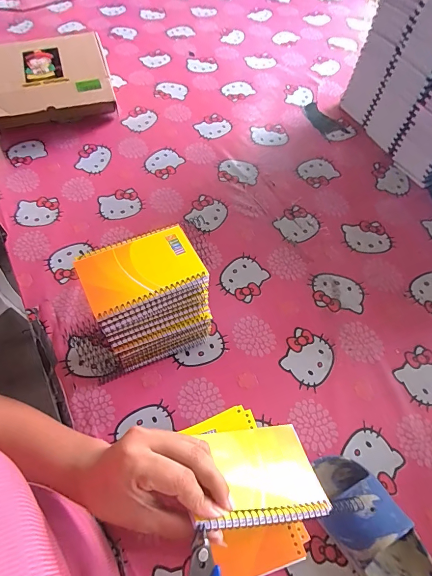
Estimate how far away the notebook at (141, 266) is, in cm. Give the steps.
Edges: (83, 291), (194, 248)
True span ≈ 13.4 cm
Span in pixels = √((194 - 83)² + (291 - 248)²) = 119 px
Focal length ≈ 340 px
Depth = focal length × true span / span in pixels = 340 × 13.4 / 119 = 38.3 cm
